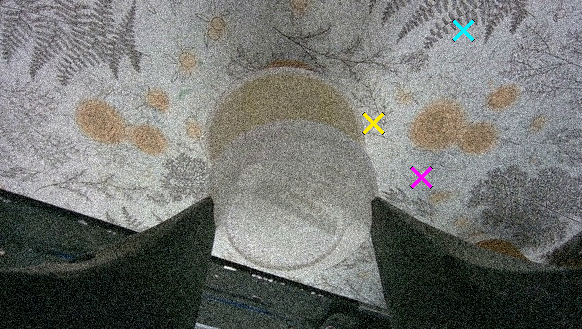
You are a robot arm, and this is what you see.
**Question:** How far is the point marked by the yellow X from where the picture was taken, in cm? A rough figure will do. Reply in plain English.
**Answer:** Roughly 26 centimeters from the viewpoint.

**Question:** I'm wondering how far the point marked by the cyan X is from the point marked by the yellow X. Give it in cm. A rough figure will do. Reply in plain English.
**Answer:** Looks like 9 centimeters.

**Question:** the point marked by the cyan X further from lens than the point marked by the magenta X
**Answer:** no

